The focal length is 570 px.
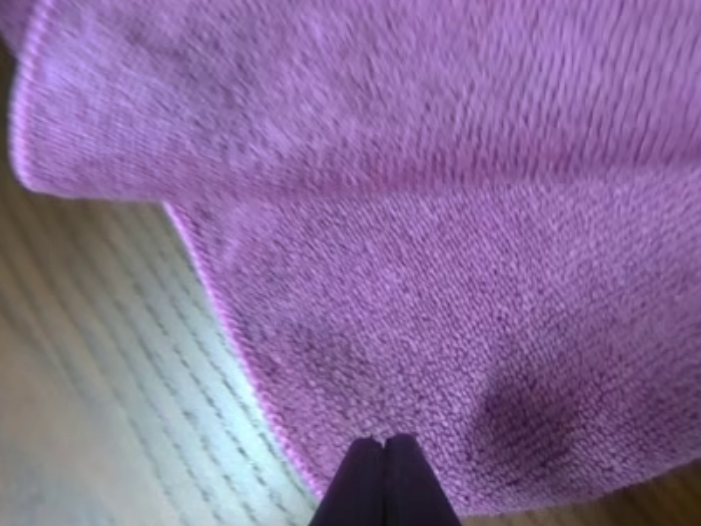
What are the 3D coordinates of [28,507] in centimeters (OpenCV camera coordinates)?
(-9.7, 7.4, 17.3)

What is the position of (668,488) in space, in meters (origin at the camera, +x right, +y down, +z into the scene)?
(0.063, 0.045, 0.108)

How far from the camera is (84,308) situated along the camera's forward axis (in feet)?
0.541

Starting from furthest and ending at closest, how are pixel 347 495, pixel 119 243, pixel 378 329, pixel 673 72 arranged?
1. pixel 119 243
2. pixel 378 329
3. pixel 673 72
4. pixel 347 495

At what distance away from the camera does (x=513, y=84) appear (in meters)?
0.106

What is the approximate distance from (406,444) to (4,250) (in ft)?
0.487

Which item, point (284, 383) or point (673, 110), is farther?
point (284, 383)

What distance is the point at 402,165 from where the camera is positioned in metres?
0.116

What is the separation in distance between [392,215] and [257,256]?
0.033m

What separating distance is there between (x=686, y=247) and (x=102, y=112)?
124mm

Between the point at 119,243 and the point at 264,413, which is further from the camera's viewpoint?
the point at 119,243

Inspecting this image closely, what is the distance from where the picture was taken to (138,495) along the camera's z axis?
0.158 m

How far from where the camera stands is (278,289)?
132 mm

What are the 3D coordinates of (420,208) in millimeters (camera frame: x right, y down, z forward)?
(15, -12, 122)

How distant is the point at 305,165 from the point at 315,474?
0.068 metres

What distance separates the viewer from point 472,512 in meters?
0.118

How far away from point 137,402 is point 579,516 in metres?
0.116

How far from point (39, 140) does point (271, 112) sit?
0.054m

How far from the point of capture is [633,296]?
0.355ft

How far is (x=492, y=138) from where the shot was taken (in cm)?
10.9

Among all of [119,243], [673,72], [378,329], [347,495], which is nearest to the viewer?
[347,495]

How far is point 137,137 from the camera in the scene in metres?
0.126

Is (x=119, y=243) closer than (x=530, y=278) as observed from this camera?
No
